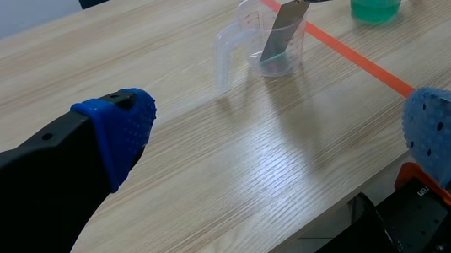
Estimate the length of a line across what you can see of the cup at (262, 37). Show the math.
Physical size ≈ 11.3 cm
Opposite edges: (215, 51), (304, 25)
Size in the image = √((304 − 215)² + (51 − 25)²) = 93 px
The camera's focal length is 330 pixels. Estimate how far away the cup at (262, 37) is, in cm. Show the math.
Distance = focal length × physical size / size in the image = 330 × 11.3 / 93 = 40.1 cm
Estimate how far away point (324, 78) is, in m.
0.436
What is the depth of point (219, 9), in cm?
59.9
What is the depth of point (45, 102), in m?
0.463
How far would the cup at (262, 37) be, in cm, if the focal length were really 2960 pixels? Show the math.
Distance = focal length × physical size / size in the image = 2960 × 11.3 / 93 = 359.7 cm
